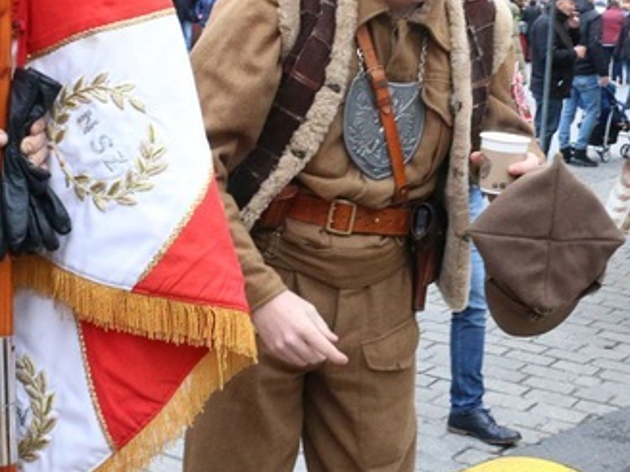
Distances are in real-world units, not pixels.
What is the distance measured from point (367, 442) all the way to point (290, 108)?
89cm

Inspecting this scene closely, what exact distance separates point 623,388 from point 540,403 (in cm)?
56

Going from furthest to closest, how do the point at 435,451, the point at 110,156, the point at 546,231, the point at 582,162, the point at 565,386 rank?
the point at 582,162 → the point at 565,386 → the point at 435,451 → the point at 546,231 → the point at 110,156

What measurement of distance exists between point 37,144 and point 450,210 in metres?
1.19

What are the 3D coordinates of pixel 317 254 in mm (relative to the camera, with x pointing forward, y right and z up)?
(2980, 8, -46)

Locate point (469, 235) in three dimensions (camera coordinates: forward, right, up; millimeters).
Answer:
(3056, 409, 3)

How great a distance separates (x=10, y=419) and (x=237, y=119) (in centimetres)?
86

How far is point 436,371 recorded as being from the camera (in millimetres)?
6297

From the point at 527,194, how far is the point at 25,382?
4.13 feet

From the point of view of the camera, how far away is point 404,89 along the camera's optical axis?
3001 millimetres

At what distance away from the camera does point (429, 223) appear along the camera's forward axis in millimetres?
3132

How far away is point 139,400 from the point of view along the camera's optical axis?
2529 millimetres

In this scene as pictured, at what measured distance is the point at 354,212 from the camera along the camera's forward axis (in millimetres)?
2984

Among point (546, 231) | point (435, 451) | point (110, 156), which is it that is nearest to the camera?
point (110, 156)

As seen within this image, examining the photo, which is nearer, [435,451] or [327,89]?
[327,89]

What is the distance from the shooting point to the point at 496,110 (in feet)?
10.6

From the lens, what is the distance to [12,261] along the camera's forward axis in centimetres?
248

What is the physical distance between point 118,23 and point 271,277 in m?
0.69

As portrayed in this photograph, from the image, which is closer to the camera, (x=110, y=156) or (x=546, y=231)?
(x=110, y=156)

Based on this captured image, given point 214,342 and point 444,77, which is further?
point 444,77

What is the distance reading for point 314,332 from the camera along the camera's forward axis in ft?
8.62

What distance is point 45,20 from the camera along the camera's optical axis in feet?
7.90

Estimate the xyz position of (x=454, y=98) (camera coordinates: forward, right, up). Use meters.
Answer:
(3.04, 0.37, 0.36)
